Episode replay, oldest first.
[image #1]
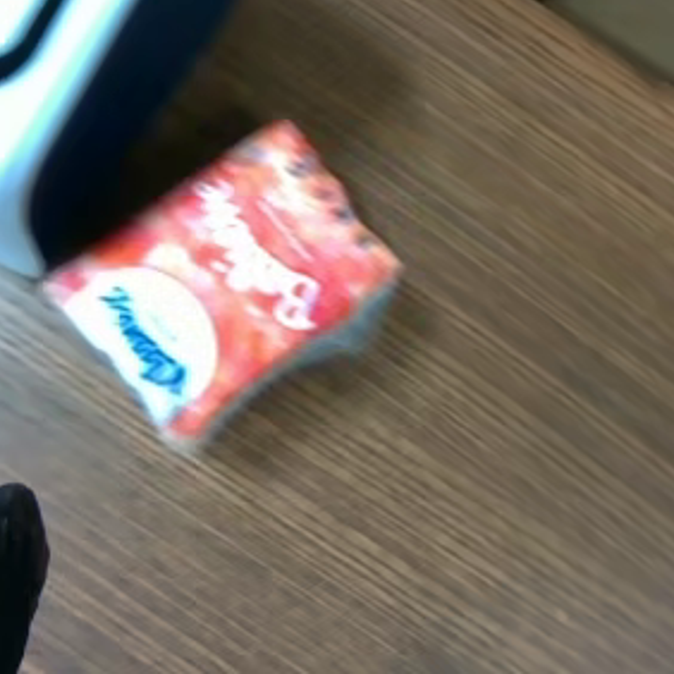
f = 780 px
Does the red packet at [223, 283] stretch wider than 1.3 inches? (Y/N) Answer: Y
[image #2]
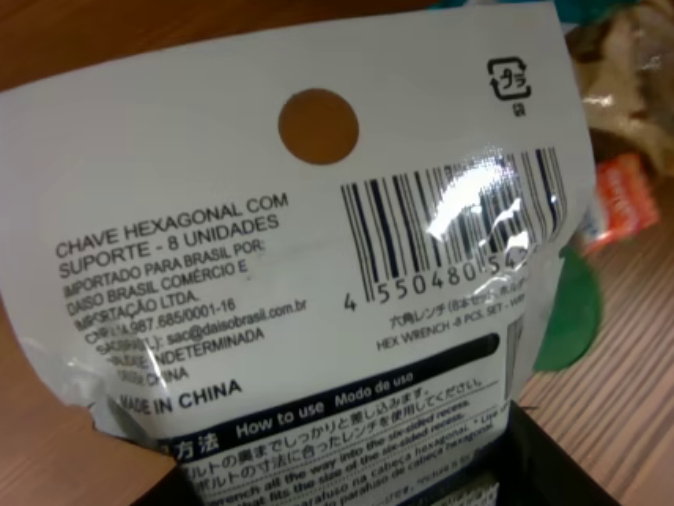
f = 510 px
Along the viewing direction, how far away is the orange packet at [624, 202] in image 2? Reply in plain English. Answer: The depth of the orange packet at [624, 202] in image 2 is 13.3 inches.
